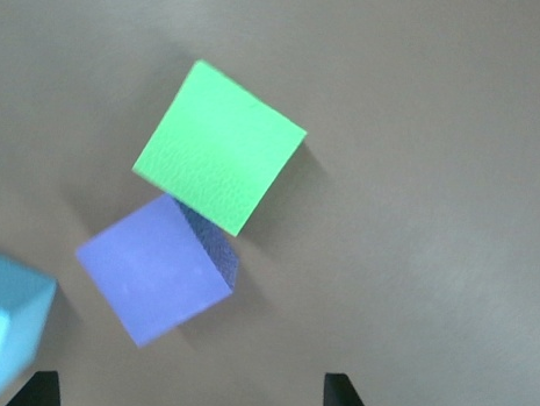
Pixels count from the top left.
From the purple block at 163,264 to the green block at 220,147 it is 7 centimetres.
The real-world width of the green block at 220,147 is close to 6 centimetres.
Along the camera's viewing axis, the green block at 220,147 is 21 centimetres out.
